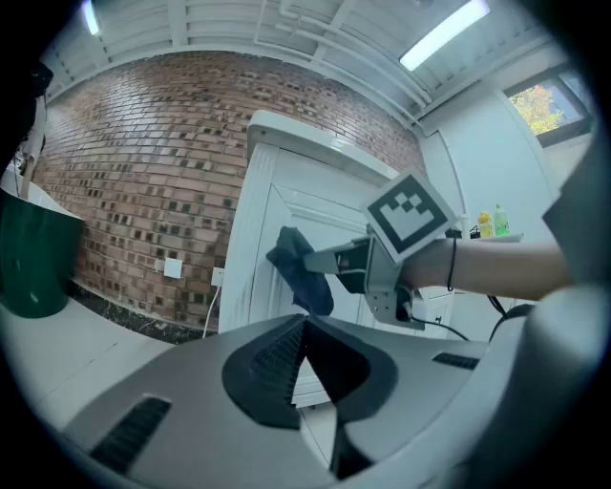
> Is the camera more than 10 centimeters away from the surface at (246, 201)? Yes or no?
yes
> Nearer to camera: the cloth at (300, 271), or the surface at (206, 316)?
cloth at (300, 271)
